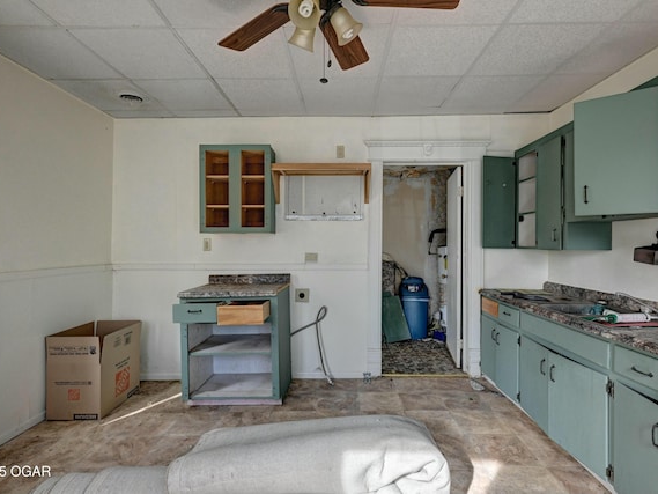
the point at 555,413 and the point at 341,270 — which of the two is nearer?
the point at 555,413

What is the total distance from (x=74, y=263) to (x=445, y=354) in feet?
12.2

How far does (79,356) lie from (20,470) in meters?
0.68

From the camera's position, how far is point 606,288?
7.65 feet

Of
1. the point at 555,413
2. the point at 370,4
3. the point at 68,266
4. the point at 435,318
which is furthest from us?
the point at 435,318

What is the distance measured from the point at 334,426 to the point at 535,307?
1845 millimetres

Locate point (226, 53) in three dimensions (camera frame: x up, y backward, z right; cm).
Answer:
(124, -210, -66)

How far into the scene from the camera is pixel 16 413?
222 centimetres

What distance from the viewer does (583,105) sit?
1.87 m

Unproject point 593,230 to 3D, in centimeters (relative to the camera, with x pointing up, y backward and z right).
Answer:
(12, -232, 192)

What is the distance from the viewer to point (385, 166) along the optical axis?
3256mm

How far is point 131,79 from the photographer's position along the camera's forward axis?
2.43 meters

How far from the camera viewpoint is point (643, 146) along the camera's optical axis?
5.58 ft

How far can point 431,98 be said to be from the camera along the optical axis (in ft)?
8.86

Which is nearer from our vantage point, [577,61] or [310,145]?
[577,61]

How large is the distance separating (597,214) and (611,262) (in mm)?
692

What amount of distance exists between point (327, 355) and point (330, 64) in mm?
2431

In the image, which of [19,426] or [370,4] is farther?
[19,426]

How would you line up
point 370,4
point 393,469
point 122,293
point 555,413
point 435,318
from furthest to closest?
point 435,318
point 122,293
point 555,413
point 370,4
point 393,469

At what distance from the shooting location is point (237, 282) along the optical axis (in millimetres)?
3087

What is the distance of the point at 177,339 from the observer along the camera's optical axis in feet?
10.3

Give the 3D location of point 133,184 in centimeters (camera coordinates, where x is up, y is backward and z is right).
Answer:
(60, -315, -187)

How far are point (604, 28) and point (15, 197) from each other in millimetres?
3791
